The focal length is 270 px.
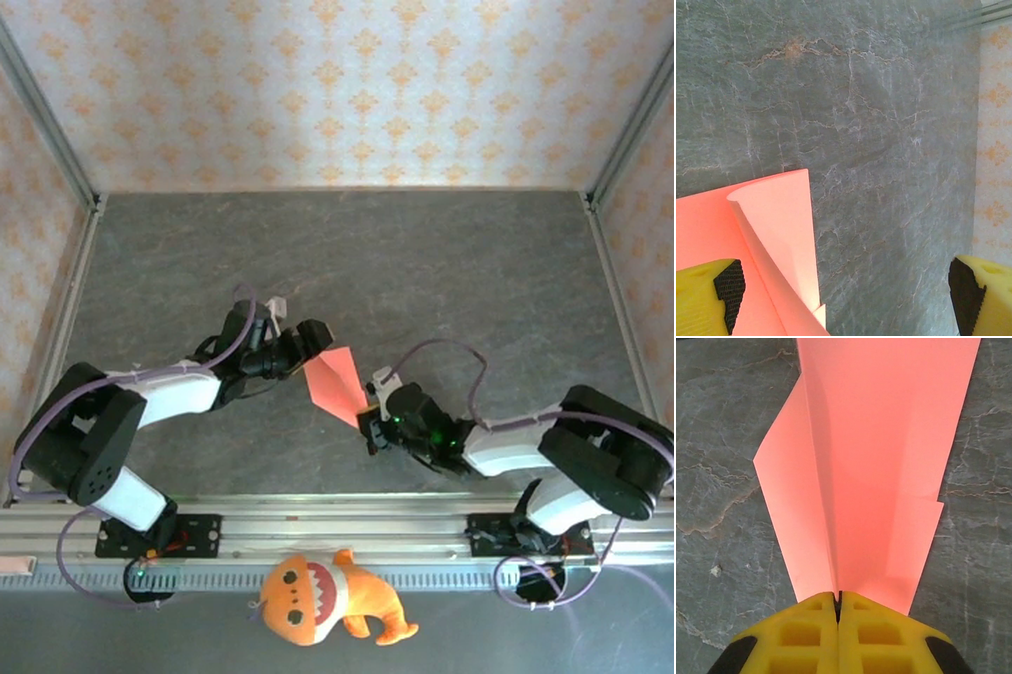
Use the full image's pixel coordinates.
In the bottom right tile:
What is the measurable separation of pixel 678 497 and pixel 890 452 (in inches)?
4.90

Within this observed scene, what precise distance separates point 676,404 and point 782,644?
197mm

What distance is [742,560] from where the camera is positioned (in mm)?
128

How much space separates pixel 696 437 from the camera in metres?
0.173

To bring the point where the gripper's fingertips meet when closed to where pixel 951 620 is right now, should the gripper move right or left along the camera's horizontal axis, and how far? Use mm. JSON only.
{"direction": "right", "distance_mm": 37}

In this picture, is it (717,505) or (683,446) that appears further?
(683,446)

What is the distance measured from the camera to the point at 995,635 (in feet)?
0.288

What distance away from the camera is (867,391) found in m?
0.139

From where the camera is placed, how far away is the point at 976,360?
128 millimetres

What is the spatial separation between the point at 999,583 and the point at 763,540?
0.098 metres

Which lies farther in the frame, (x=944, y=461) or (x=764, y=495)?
(x=764, y=495)

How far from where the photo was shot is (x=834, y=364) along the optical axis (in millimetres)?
156

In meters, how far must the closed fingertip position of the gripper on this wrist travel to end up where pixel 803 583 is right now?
0.026

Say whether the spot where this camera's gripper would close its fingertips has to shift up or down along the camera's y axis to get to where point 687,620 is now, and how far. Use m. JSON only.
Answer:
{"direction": "down", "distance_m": 0.019}

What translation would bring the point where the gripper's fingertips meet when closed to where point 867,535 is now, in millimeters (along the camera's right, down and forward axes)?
(11, -23, 19)

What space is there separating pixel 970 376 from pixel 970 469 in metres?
0.048

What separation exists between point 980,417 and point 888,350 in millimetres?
63

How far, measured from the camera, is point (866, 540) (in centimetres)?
11.2

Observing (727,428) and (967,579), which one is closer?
(967,579)

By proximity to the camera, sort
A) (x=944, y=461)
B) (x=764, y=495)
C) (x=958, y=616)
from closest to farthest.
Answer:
(x=958, y=616) → (x=944, y=461) → (x=764, y=495)

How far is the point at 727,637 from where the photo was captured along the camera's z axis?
0.117 m

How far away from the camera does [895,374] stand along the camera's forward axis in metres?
0.137

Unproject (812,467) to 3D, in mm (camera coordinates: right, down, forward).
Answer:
(-16, -19, 135)

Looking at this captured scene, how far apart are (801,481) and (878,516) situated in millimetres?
43

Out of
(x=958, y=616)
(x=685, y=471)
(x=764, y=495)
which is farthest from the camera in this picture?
(x=685, y=471)

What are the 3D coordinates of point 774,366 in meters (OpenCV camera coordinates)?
(-0.045, -0.090, 0.174)

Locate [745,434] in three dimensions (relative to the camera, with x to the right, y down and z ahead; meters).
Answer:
(-0.058, -0.042, 0.159)
